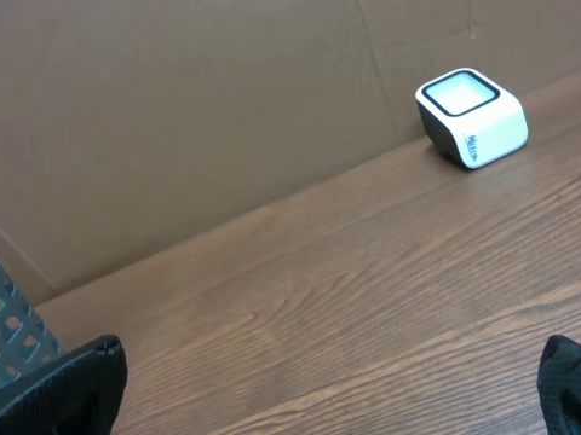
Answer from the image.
Point (x=281, y=254) is it farther from camera than point (x=251, y=232)? Return a boolean.
Answer:
False
Which is farther from the spot the photo was taken from, point (x=93, y=216) or point (x=544, y=23)? Answer in a sentence.
Answer:
That would be point (x=93, y=216).
Which has the larger depth value, point (x=324, y=380) or point (x=62, y=342)? Answer in a sentence.
Answer:
Point (x=62, y=342) sits farther back.
